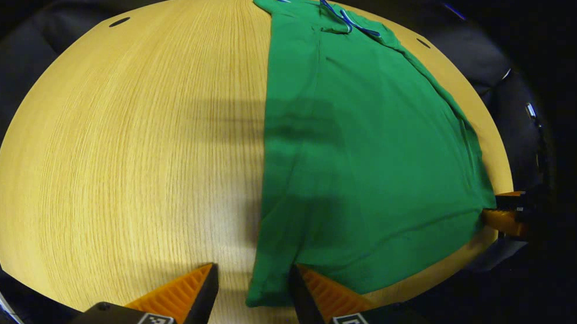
Query: Looking at this photo, what's the depth of the shirt at [360, 162] in mm?
Result: 147 mm
Query: What's the distance from my viewpoint to the point at [338, 112] in mm?
Result: 156 mm
Query: Of the point at [303, 254] and the point at [362, 180], which one is farther from the camera?
Result: the point at [362, 180]
Query: I'm trying to figure out if the point at [313, 259] or the point at [362, 167] is closer to the camera. Which?
Result: the point at [313, 259]
